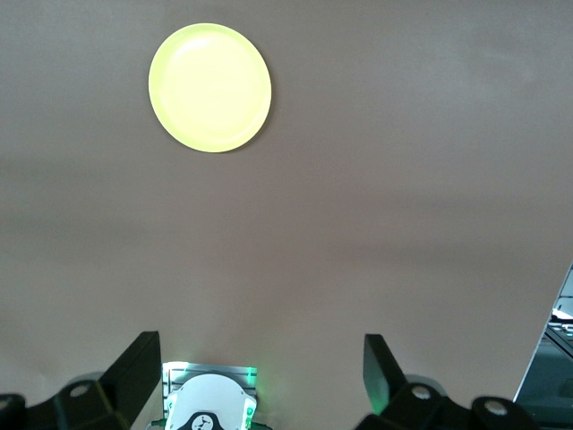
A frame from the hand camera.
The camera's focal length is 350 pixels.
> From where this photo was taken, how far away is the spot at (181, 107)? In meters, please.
Close to 0.544 m.
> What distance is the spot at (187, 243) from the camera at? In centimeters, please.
Somewhere near 62.4 cm.
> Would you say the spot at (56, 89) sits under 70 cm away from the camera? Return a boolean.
true
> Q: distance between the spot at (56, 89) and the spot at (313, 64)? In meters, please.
Approximately 0.402 m.
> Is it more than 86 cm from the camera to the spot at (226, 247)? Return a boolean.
false
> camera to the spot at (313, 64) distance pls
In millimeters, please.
Close to 531 mm.
